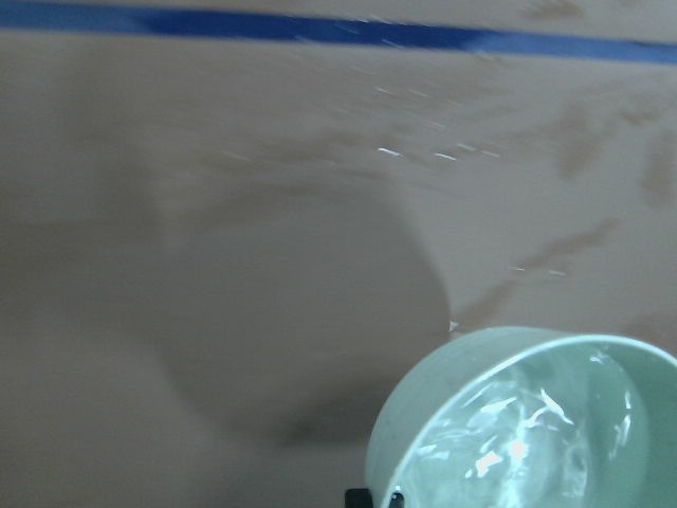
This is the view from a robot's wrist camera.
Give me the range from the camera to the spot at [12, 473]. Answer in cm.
18.1cm
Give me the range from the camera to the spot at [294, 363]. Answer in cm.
20.8cm
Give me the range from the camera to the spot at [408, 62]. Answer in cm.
20.0cm
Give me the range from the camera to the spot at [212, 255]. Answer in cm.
18.9cm
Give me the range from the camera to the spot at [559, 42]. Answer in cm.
22.0cm
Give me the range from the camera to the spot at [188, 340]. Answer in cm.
19.2cm
